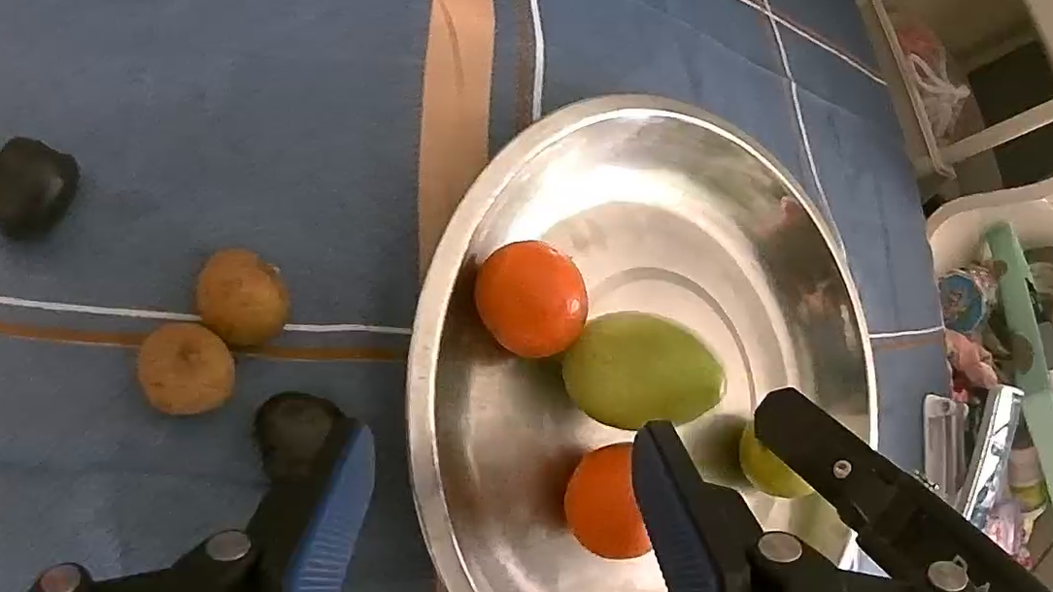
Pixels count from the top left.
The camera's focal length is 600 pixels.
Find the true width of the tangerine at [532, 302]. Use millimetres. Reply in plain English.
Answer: The real width of the tangerine at [532, 302] is roughly 35 mm.
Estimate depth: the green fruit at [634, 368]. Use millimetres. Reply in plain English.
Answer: Looking through the camera, the green fruit at [634, 368] is about 184 mm away.
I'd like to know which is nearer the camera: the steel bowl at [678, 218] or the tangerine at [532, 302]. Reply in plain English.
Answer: Of the steel bowl at [678, 218] and the tangerine at [532, 302], the camera is closer to the tangerine.
